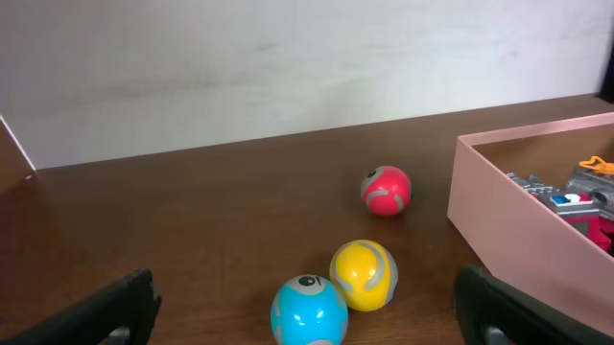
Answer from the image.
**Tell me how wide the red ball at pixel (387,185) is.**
0.056 m

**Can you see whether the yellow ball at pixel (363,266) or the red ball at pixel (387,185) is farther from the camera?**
The red ball

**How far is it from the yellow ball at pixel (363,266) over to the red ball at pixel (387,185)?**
0.125 m

